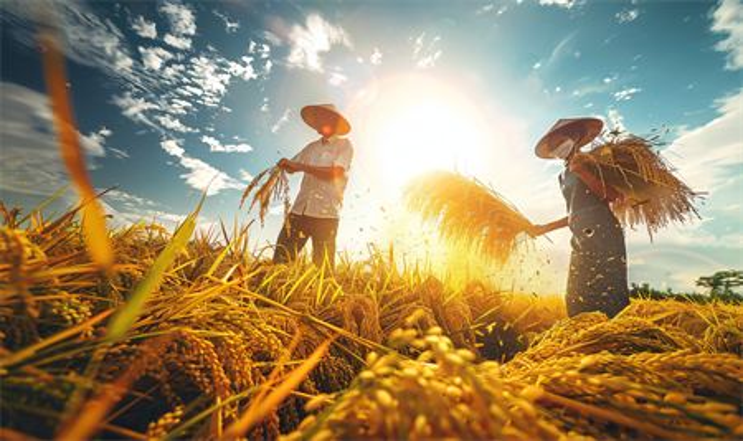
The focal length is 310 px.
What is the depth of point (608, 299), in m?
1.667
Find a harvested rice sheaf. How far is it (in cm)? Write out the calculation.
Pixel: (641, 184)
Opposite edges: (596, 147), (692, 218)
Apparent size = sqrt((692 - 596)**2 + (218 - 147)**2) = 119 px
True size ~ 66.9 cm
Distance from the camera = focal length * true size / apparent size = 310 * 66.9 / 119 = 174.3 cm
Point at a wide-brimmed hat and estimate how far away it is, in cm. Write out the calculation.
Pixel: (567, 134)
Opposite edges: (534, 151), (601, 121)
Apparent size = sqrt((601 - 534)**2 + (151 - 121)**2) = 73 px
True size ~ 50.9 cm
Distance from the camera = focal length * true size / apparent size = 310 * 50.9 / 73 = 216.2 cm
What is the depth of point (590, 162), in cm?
176.6
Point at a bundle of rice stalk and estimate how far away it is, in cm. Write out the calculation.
Pixel: (468, 213)
Opposite edges: (410, 180), (520, 241)
Apparent size = sqrt((520 - 410)**2 + (241 - 180)**2) = 126 px
True size ~ 80.9 cm
Distance from the camera = focal length * true size / apparent size = 310 * 80.9 / 126 = 199.0 cm
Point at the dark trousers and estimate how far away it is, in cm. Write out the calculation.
Pixel: (301, 235)
Opposite edges: (276, 241), (334, 238)
Apparent size = sqrt((334 - 276)**2 + (241 - 238)**2) = 58 px
True size ~ 39.5 cm
Distance from the camera = focal length * true size / apparent size = 310 * 39.5 / 58 = 211.1 cm
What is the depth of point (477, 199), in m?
1.974
